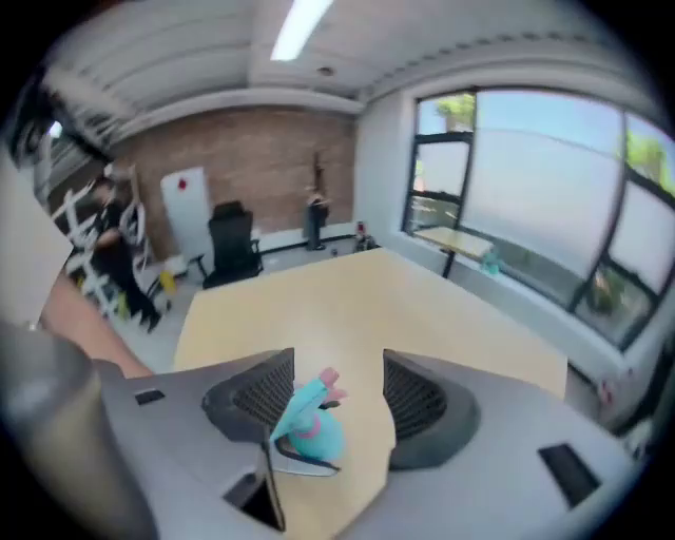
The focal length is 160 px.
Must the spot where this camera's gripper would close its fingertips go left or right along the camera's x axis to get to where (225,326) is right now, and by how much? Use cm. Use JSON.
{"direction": "left", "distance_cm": 34.2}

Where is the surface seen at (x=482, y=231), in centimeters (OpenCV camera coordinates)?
(181.7, -51.9, 155.3)

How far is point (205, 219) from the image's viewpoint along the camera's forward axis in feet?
5.401

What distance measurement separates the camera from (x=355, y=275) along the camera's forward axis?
2.179 ft

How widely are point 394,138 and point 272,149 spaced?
6.184 feet

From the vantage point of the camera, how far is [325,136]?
2.274 metres

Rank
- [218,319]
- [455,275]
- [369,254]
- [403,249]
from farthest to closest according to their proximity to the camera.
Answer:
1. [403,249]
2. [455,275]
3. [369,254]
4. [218,319]

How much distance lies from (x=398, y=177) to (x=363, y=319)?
239.6 cm

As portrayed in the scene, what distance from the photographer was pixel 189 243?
64.54 inches

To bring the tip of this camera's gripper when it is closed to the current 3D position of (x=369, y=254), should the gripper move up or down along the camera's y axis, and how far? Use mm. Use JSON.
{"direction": "up", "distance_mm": 151}

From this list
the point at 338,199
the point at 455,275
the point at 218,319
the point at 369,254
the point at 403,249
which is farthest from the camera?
the point at 338,199

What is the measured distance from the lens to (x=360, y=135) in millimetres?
2401

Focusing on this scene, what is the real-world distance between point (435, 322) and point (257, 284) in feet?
2.153

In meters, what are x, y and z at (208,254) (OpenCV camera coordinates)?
(-1.768, -0.251, 1.835)

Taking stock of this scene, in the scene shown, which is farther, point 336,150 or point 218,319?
point 336,150

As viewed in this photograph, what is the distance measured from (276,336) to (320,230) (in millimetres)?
2552

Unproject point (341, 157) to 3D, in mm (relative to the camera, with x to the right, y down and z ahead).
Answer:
(75, -2137, 2578)

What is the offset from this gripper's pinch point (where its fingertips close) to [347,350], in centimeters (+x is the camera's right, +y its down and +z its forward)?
(3.3, 14.2, 27.0)

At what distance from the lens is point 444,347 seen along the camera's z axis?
360 mm

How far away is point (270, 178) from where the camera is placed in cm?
227.2

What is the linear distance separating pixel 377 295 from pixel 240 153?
2828mm

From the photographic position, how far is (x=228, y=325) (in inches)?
16.91

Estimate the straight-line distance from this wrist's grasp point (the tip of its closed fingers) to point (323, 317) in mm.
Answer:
374

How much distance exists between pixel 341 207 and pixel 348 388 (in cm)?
319.9

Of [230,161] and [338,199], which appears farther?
[338,199]

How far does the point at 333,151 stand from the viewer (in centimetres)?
247.0

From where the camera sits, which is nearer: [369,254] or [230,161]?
[369,254]
